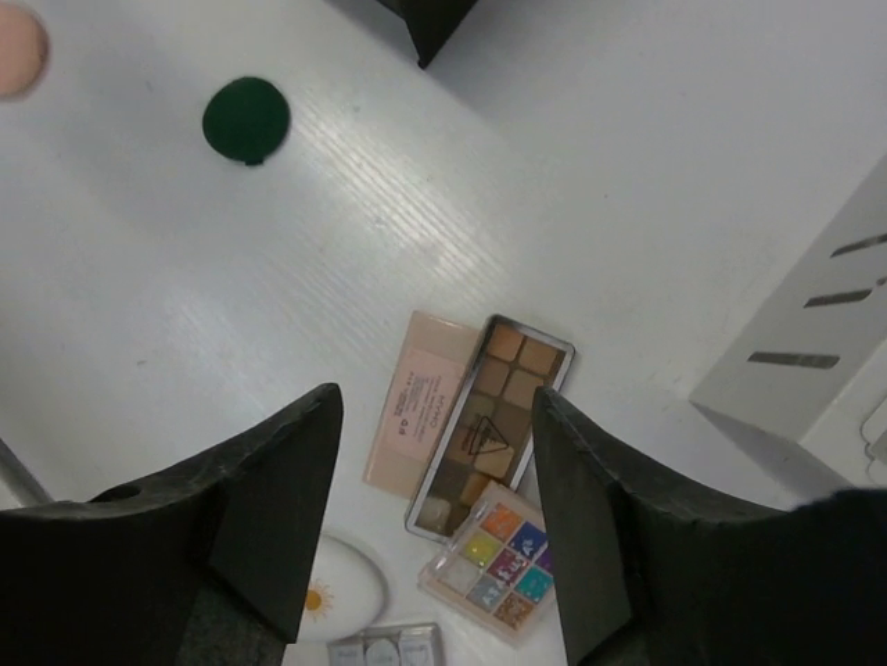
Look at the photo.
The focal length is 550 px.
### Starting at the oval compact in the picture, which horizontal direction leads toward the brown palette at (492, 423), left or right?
right

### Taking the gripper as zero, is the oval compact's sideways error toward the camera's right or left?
left

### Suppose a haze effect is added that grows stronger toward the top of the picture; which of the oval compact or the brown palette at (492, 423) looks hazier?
the brown palette

